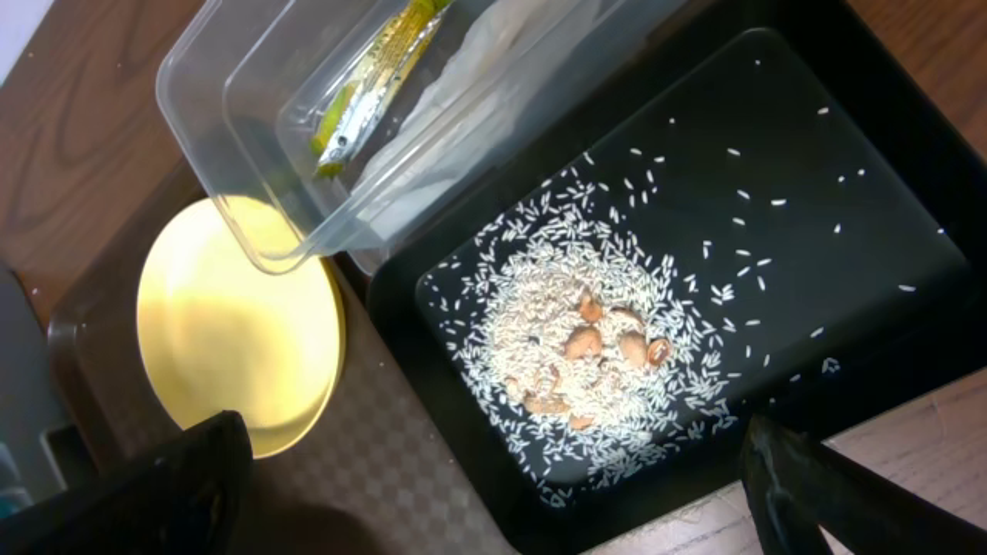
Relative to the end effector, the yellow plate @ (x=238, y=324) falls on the left.
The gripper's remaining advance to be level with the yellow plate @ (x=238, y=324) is 25 centimeters.
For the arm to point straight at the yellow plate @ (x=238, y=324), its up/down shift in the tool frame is 12 centimeters down.
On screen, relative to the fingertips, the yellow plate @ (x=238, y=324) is higher.
